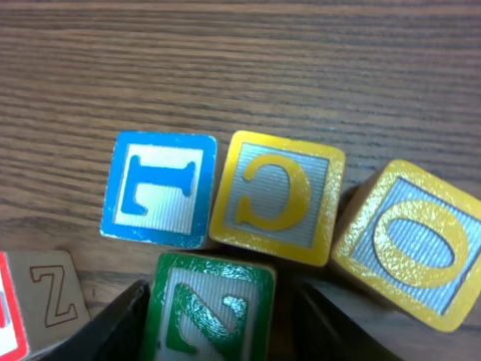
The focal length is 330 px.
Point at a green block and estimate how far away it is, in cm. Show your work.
Position in the image: (212, 295)
Endpoints: (150, 305), (269, 319)
Span in pixels = √((269 − 150)² + (319 − 305)²) = 120 px
Physical span ≈ 3.1 cm
Depth = focal length × physical span / span in pixels = 330 × 3.1 / 120 = 8.5 cm
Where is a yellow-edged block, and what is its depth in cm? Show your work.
Position in the image: (277, 200)
Endpoints: (220, 183), (336, 208)
Span in pixels = √((336 − 220)² + (208 − 183)²) = 119 px
Physical span ≈ 2.9 cm
Depth = focal length × physical span / span in pixels = 330 × 2.9 / 119 = 8.0 cm
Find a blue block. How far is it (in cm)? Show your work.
Position in the image: (163, 163)
Endpoints: (152, 242), (166, 133)
Span in pixels = √((166 − 152)² + (242 − 133)²) = 110 px
Physical span ≈ 2.9 cm
Depth = focal length × physical span / span in pixels = 330 × 2.9 / 110 = 8.7 cm
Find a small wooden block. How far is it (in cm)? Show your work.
Position in the image: (424, 239)
Endpoints: (384, 297), (451, 185)
Span in pixels = √((451 − 384)² + (297 − 185)²) = 131 px
Physical span ≈ 3.0 cm
Depth = focal length × physical span / span in pixels = 330 × 3.0 / 131 = 7.6 cm
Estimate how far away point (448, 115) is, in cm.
10.7
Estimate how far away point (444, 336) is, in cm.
9.4
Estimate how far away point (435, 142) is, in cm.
10.6
